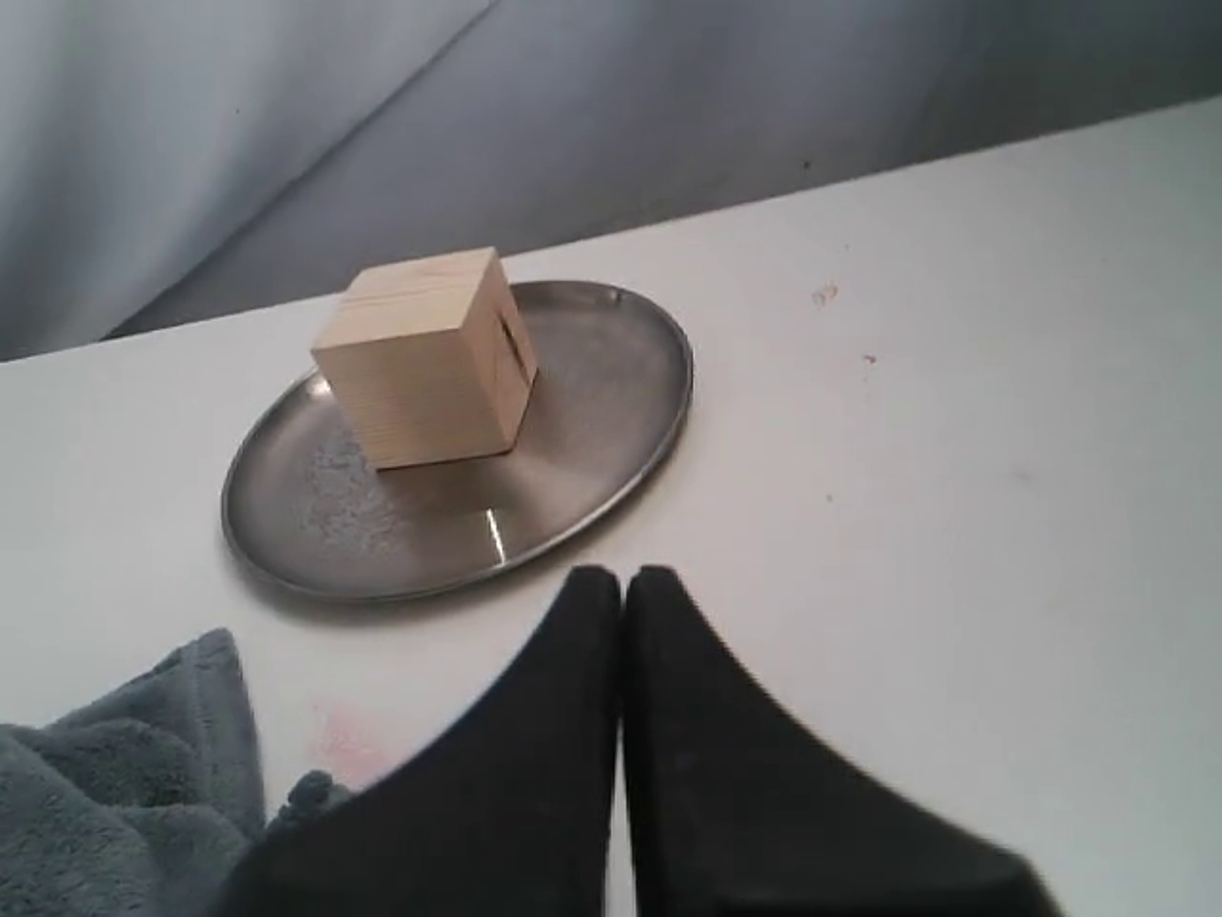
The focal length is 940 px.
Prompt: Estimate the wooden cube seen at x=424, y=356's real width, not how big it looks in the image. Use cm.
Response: 11 cm

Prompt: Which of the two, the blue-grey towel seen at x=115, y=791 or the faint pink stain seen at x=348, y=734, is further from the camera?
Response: the faint pink stain

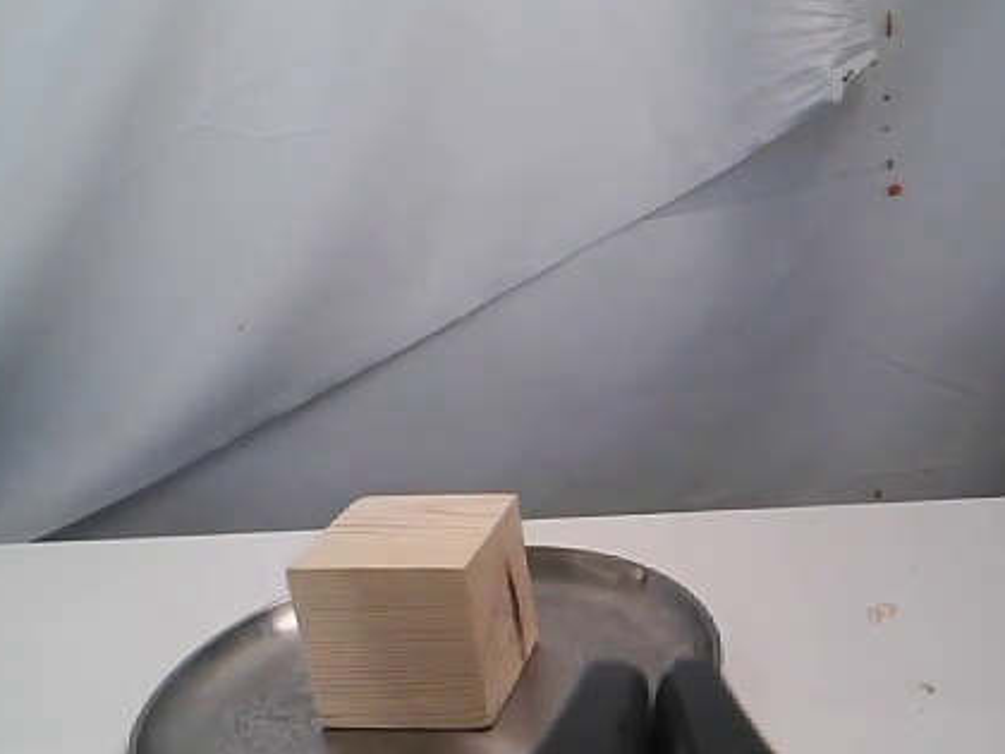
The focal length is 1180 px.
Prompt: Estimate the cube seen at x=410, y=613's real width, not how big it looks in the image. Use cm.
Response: 11 cm

